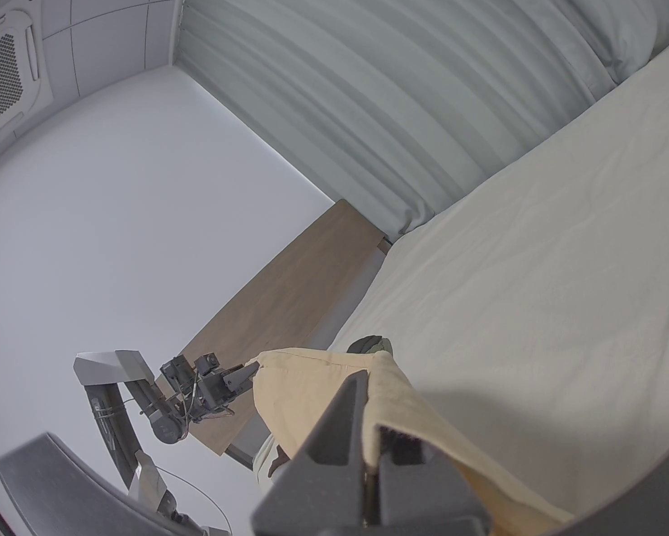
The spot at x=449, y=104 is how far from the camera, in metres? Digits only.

0.805

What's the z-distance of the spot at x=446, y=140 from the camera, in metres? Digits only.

0.942

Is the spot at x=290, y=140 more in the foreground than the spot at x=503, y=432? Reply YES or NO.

NO

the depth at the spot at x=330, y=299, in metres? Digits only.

1.242

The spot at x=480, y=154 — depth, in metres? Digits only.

0.889

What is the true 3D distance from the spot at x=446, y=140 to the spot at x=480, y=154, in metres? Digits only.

0.181

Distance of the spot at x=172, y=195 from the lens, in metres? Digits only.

1.189

